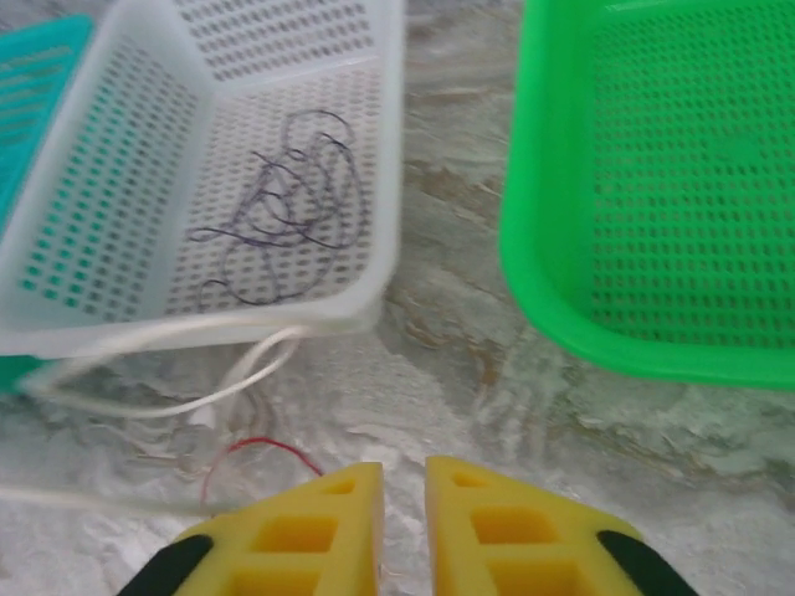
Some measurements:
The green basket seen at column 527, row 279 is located 138 mm from the end effector's fingertips.
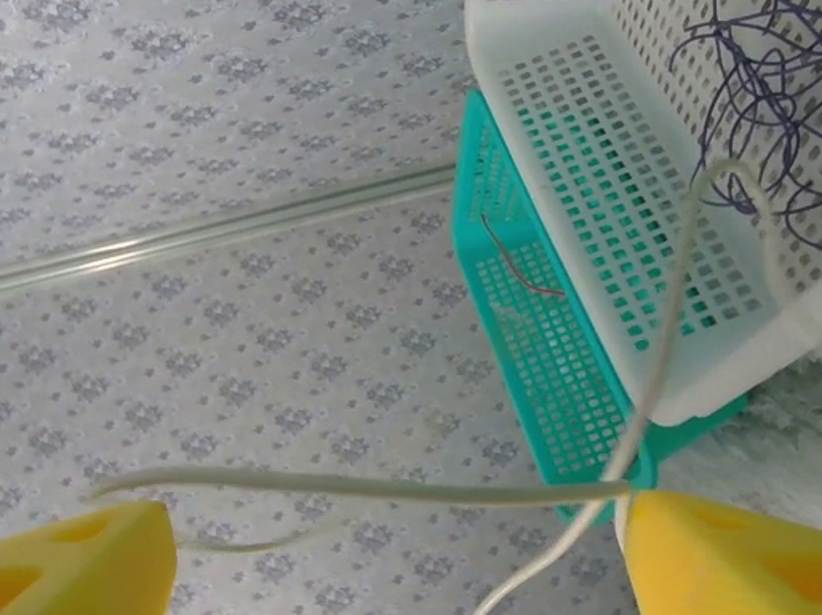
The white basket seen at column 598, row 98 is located 433 mm from the end effector's fingertips.
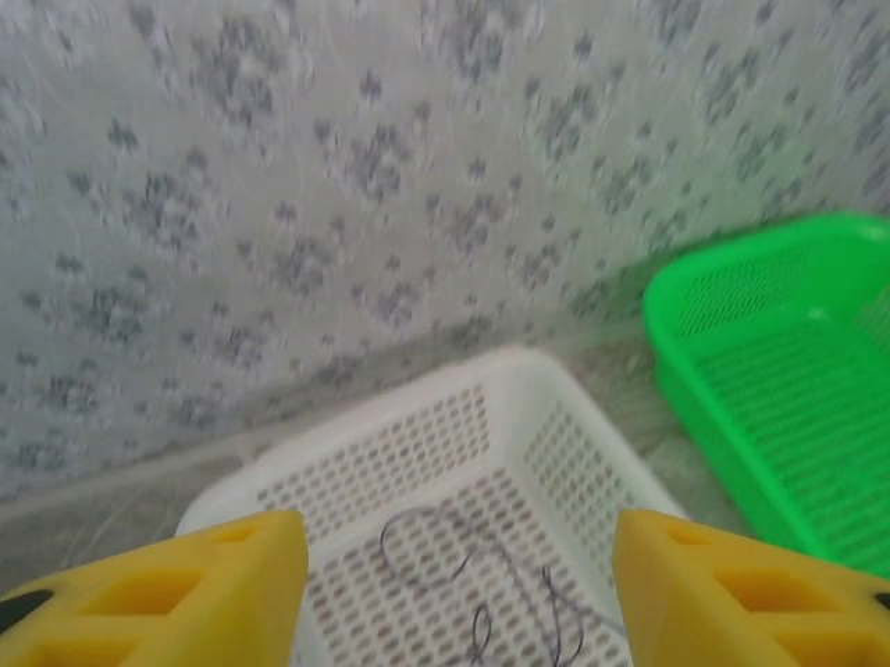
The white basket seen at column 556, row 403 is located 286 mm from the end effector's fingertips.
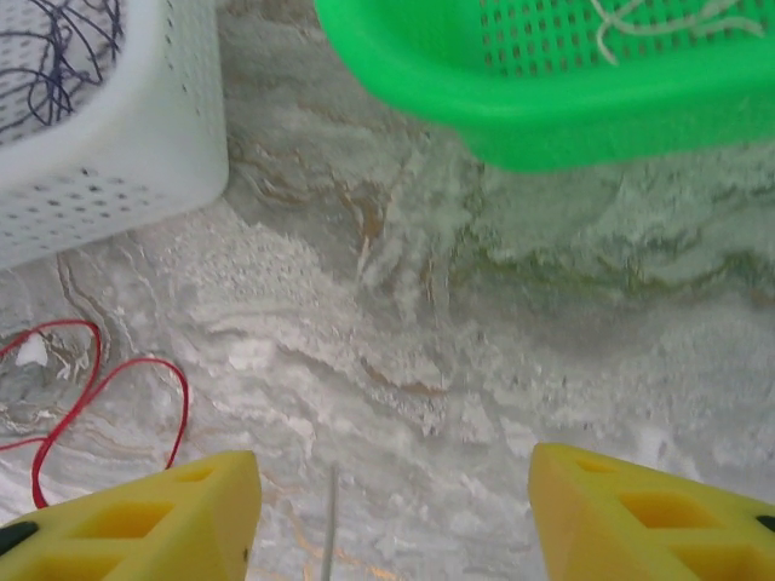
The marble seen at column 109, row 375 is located 195 mm from the end effector's fingertips.
